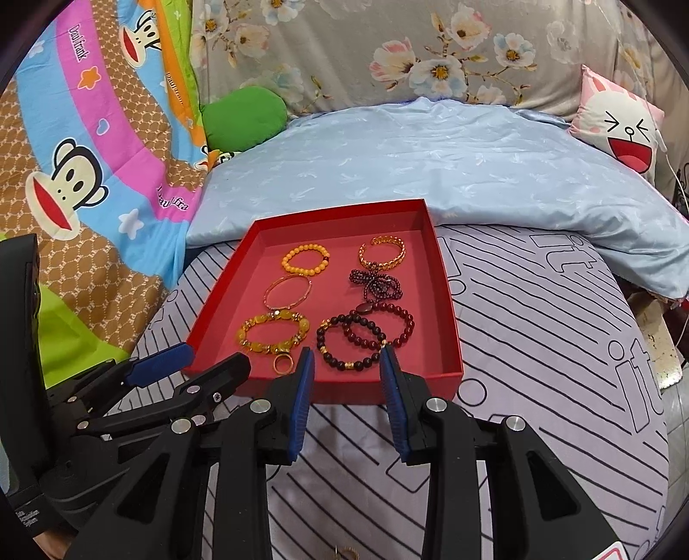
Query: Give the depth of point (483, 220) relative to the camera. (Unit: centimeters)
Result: It's 31 centimeters away.
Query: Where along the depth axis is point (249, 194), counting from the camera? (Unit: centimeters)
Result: I'd say 47 centimeters.
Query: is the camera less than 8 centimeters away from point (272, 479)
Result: no
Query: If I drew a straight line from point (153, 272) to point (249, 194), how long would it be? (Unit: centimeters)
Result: About 24 centimeters apart.
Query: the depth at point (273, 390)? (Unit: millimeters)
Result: 90 millimeters, roughly.
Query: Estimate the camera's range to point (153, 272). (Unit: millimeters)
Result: 382 millimeters, roughly.
